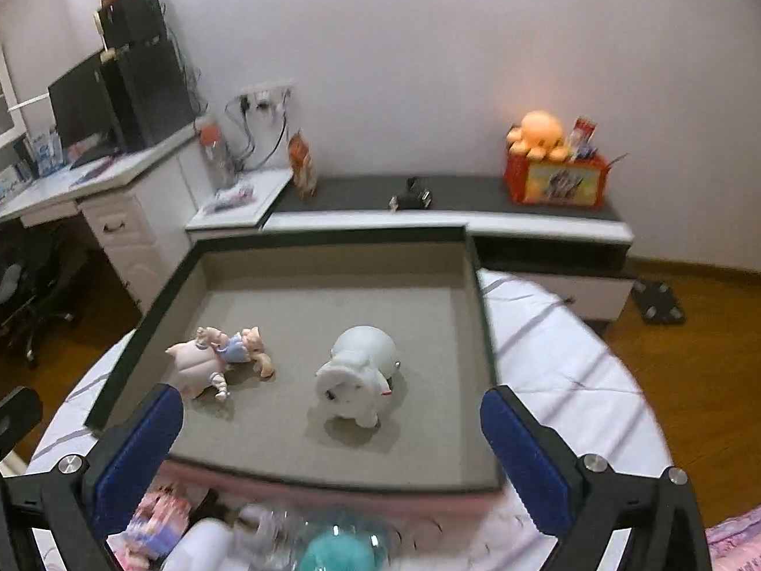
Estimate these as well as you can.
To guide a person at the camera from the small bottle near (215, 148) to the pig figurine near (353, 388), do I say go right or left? right
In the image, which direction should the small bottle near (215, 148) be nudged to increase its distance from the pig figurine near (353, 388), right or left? left
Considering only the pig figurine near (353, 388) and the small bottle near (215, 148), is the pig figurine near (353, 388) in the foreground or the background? the foreground
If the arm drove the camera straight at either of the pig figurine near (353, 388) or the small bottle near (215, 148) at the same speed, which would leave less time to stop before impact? the pig figurine
